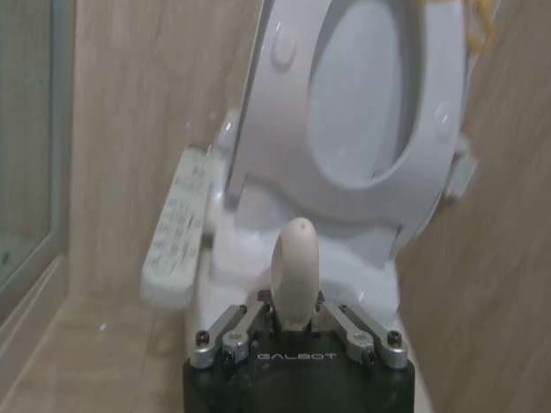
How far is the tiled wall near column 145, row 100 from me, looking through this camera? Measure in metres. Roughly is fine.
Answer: 0.72 meters.
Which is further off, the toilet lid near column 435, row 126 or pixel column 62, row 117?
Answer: Pixel column 62, row 117.
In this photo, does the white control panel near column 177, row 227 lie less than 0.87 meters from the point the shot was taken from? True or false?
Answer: True.
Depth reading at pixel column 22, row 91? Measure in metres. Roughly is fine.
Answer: 0.63 meters.
